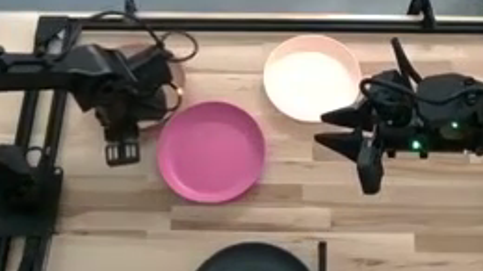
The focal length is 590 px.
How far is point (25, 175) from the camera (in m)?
0.91
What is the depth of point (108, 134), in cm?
103.4
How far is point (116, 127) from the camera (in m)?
1.03
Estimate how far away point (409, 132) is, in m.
0.73
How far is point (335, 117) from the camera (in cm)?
80.9
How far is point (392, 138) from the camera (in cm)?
74.1
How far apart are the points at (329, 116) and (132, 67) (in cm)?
32.1
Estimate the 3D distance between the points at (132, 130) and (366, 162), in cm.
48.2
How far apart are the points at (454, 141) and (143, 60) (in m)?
0.48
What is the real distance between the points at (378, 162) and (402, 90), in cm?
9.6
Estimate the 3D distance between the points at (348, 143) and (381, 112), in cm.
8.6
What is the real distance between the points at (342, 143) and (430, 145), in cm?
11.1
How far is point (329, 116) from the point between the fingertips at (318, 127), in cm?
2.2
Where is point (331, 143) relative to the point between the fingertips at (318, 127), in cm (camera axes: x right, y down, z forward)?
1.5, 2.2, -2.4
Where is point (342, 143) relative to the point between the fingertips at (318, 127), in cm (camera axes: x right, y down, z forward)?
2.9, 2.1, -3.4
